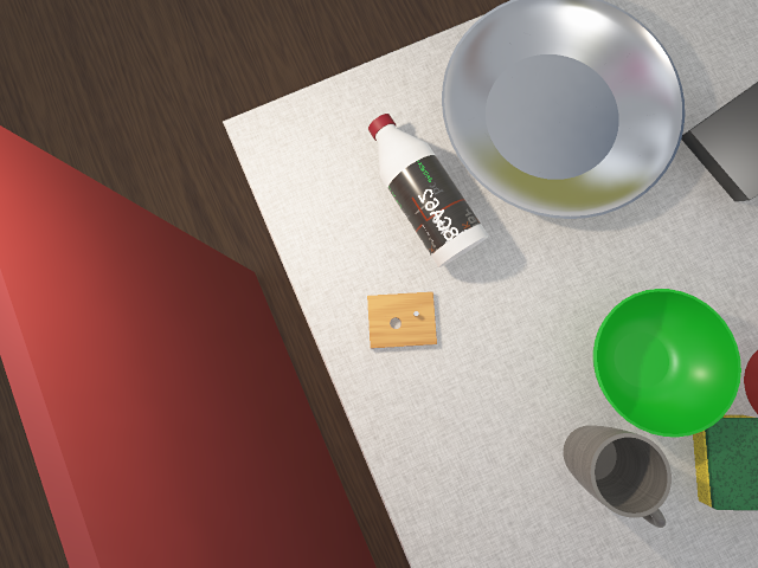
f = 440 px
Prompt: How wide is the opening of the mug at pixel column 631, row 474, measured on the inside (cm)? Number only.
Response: 6.7

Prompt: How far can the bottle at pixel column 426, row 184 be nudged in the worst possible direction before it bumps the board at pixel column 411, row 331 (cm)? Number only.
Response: 2.8

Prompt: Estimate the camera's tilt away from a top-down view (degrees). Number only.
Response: 8

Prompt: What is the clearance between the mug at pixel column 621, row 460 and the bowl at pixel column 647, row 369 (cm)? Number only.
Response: 0.9

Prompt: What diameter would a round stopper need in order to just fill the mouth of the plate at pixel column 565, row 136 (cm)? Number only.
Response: 27.3

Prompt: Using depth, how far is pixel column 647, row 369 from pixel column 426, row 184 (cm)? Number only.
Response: 32.4

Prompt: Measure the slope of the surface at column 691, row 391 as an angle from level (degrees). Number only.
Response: 47

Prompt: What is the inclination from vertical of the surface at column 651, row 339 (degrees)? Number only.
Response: 88

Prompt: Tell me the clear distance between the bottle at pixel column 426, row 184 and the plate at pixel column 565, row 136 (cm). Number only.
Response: 2.2

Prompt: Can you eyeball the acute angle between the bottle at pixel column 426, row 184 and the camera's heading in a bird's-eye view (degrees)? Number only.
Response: 32

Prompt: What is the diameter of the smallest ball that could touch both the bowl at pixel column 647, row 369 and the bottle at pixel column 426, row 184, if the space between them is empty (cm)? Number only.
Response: 14.7

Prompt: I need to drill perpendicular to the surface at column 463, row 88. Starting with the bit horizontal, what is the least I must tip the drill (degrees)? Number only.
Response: 62

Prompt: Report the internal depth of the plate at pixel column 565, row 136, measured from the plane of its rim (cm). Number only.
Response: 3.2

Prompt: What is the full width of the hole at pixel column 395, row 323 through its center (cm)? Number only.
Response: 1.3

